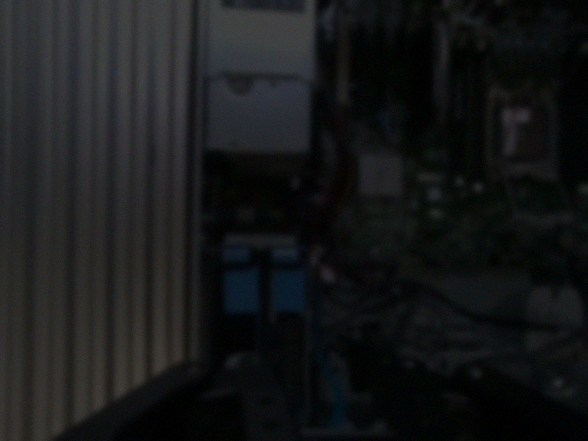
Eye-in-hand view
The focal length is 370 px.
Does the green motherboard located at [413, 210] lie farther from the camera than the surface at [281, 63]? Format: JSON {"answer": true}
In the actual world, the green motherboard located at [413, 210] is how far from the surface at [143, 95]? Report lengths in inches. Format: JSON {"answer_in": 12.0}
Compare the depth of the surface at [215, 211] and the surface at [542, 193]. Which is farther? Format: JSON {"answer": "surface at [542, 193]"}
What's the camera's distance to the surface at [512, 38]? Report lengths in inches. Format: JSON {"answer_in": 15.4}
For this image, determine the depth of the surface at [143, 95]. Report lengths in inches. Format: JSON {"answer_in": 14.6}
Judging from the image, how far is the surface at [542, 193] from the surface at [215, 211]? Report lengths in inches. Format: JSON {"answer_in": 14.1}
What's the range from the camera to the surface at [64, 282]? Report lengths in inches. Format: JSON {"answer_in": 14.0}
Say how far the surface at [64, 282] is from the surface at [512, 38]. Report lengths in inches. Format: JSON {"answer_in": 21.0}
